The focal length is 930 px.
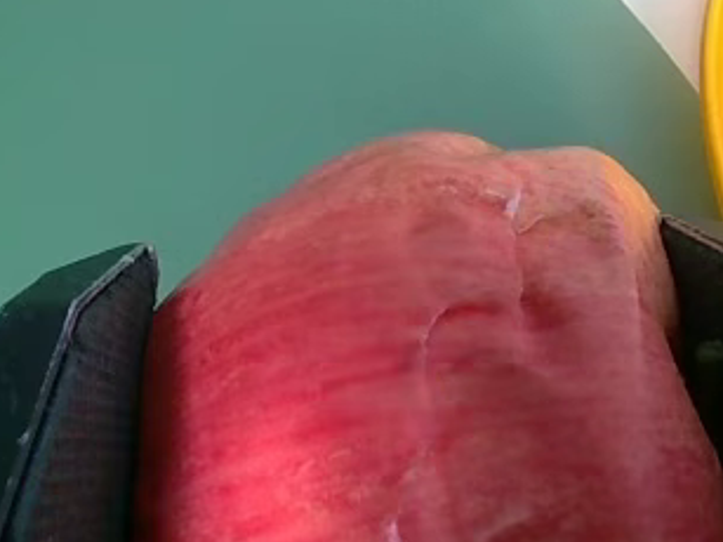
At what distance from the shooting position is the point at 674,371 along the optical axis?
0.258 feet

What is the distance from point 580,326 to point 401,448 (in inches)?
0.71

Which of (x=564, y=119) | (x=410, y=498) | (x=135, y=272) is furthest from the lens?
(x=564, y=119)

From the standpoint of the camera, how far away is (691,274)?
3.60 inches

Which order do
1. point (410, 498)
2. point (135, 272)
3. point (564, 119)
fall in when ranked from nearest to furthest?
point (410, 498), point (135, 272), point (564, 119)

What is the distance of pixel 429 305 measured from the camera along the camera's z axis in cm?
7.5

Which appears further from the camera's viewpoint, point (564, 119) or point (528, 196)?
point (564, 119)

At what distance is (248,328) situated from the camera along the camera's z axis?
0.080m

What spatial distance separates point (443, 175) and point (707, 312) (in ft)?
0.090

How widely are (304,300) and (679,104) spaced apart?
0.444 ft

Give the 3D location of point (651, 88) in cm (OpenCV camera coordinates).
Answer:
(5.9, -3.7, 19.0)

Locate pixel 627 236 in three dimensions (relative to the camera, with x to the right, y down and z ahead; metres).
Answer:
(0.024, -0.003, 0.085)

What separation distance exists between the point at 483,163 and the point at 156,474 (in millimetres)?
42

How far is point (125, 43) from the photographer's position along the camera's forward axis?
7.11 inches

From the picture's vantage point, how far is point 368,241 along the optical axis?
0.081 meters

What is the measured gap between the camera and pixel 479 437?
6.9cm

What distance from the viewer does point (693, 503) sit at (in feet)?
0.231

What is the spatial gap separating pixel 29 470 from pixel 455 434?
0.098 feet

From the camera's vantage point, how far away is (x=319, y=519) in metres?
0.069

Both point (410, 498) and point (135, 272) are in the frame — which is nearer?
point (410, 498)

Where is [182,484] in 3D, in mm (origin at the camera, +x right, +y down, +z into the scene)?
(-15, 17, 77)

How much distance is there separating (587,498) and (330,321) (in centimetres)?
2.4

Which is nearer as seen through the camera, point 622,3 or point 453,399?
point 453,399
